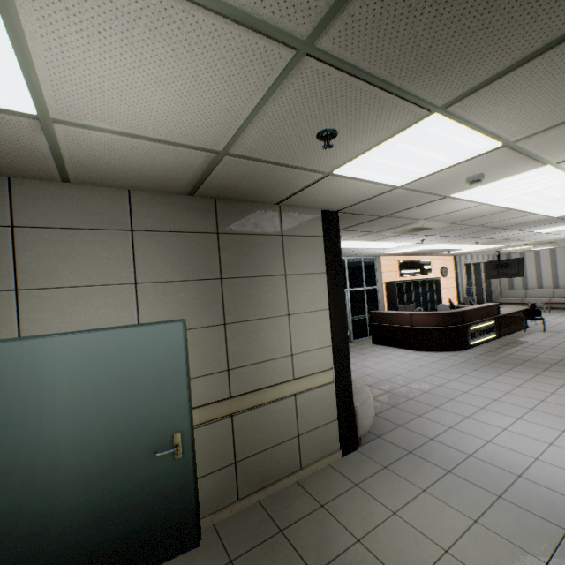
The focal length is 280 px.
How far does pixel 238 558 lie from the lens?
2428 mm

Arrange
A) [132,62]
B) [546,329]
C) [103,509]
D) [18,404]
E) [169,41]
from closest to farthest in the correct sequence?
[169,41], [132,62], [18,404], [103,509], [546,329]

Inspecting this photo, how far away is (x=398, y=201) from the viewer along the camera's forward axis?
368 centimetres

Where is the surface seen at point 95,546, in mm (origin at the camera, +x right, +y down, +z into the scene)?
(-1456, 2055, 2203)

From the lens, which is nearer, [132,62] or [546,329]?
[132,62]

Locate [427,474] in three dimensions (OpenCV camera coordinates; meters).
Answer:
(1.69, 2.23, 3.28)

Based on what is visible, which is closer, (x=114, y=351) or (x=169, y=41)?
(x=169, y=41)

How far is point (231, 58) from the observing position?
4.00ft

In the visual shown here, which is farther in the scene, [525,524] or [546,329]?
[546,329]

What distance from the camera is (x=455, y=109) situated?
67.9 inches

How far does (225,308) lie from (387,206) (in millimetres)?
2568

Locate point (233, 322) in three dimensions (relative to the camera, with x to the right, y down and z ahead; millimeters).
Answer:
(-531, 436, 3064)

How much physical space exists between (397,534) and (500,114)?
135 inches

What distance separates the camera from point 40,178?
87.5 inches

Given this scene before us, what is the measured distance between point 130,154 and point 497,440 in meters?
5.33

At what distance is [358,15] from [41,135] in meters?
1.81

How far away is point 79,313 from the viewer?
236cm

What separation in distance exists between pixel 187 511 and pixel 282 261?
8.55ft

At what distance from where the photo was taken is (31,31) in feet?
3.38

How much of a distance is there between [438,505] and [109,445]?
3144 mm

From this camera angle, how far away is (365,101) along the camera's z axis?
158 centimetres

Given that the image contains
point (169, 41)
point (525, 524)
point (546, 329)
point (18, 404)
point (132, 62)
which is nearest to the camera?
point (169, 41)

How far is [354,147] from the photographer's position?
2.11 m
